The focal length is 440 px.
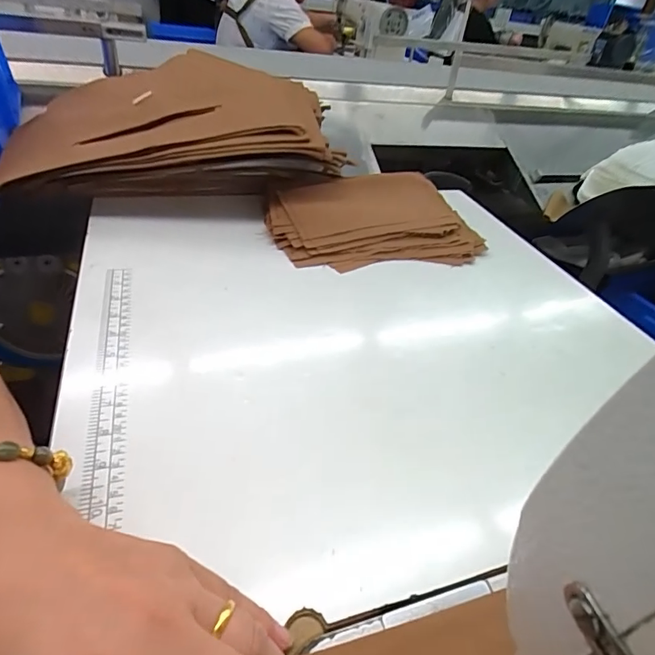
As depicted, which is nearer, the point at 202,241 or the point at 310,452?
the point at 202,241

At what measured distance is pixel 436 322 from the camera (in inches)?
20.29

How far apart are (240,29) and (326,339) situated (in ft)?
5.544

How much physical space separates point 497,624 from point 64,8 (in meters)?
1.396

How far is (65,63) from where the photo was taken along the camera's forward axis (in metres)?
0.768

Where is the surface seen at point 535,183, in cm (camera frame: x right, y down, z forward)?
(45.0, -31.2, 94.5)

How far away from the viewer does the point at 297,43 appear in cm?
169.9

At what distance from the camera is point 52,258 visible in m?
0.699

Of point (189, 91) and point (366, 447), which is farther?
point (189, 91)

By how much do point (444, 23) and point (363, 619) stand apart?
2194 mm

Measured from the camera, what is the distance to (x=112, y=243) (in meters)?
0.488

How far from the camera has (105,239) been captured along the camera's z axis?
0.486 meters

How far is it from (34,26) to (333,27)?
1.701 metres

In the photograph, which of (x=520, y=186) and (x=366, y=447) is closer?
(x=366, y=447)

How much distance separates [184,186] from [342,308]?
259 mm

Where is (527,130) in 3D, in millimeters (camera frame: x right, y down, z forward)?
(438, -432, 958)

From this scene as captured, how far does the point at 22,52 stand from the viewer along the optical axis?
74.9cm

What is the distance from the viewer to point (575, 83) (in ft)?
3.908

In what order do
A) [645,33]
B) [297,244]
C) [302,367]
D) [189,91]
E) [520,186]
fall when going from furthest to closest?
[645,33]
[520,186]
[189,91]
[302,367]
[297,244]

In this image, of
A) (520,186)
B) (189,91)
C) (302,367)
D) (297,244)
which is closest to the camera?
(297,244)

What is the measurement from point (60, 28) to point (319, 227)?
0.632 meters

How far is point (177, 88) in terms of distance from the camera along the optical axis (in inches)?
26.88

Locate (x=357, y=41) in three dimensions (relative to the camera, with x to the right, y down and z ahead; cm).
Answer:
(11.9, -112.0, 171.0)
